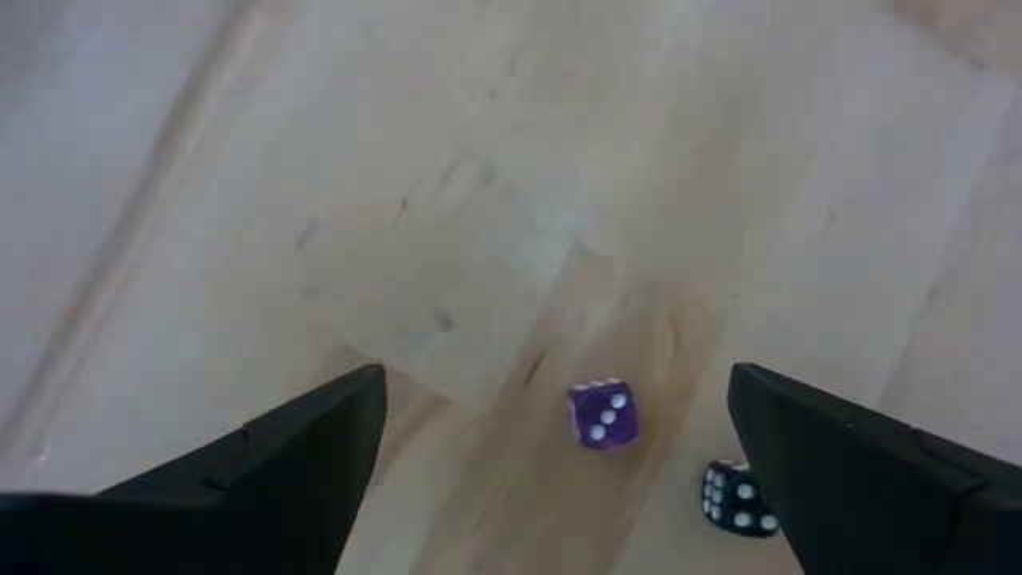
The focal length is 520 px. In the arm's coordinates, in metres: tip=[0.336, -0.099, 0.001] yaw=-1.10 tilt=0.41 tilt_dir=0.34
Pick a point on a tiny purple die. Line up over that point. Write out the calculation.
Tiny purple die: pixel (601, 400)
Going straight down, the gripper lands at: (553, 374)
Offset right in the picture ≈ 0.010 m
Offset up in the picture ≈ -0.005 m
Picture right, in the arm's axes = (cos(yaw), sin(yaw)) = (cos(-1.10), sin(-1.10)) = (0.454, -0.891)
Picture up, in the arm's axes = (-sin(yaw), cos(yaw)) = (0.891, 0.454)
Move = offset right · picture right + offset up · picture up = 0.010 · (0.454, -0.891) + (-0.005) · (0.891, 0.454) = (0.000, -0.011) m
Target = tip + move = (0.336, -0.099) + (0.000, -0.011) = (0.336, -0.110) m
Length of the move = √(0.000² + (-0.011)²) = 0.011 m
Lined up already (within 0.02 m)? 0.011 < 0.02, so yes
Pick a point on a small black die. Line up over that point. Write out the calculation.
Small black die: pixel (736, 510)
Going straight down, the gripper lands at: (553, 374)
Offset right in the picture ≈ 0.039 m
Offset up in the picture ≈ -0.030 m
Picture right, in the arm's axes = (cos(yaw), sin(yaw)) = (cos(-1.10), sin(-1.10)) = (0.454, -0.891)
Picture up, in the arm's axes = (-sin(yaw), cos(yaw)) = (0.891, 0.454)
Move = offset right · picture right + offset up · picture up = 0.039 · (0.454, -0.891) + (-0.030) · (0.891, 0.454) = (-0.009, -0.048) m
Target = tip + move = (0.336, -0.099) + (-0.009, -0.048) = (0.327, -0.147) m
Length of the move = √((-0.009)² + (-0.048)²) = 0.049 m
Lined up already (within 0.02 m)? 0.049 ≥ 0.02, so no
